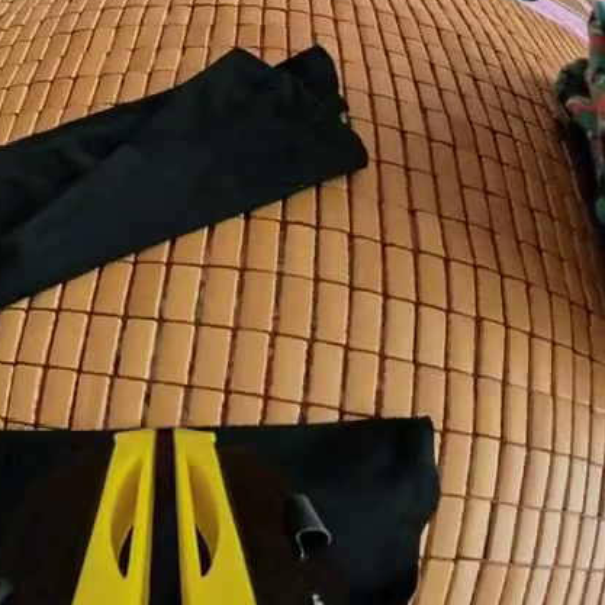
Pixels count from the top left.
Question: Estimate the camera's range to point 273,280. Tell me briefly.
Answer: Roughly 9 inches.

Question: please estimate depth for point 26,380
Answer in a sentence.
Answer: I'd estimate 7 inches.

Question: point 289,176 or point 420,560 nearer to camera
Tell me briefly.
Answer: Should be point 420,560.

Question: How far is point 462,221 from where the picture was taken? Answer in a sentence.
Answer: I'd estimate 11 inches.

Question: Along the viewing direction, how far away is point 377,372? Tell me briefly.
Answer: About 9 inches.

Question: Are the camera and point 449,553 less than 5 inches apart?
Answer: no

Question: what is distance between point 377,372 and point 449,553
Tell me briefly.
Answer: approx 4 inches

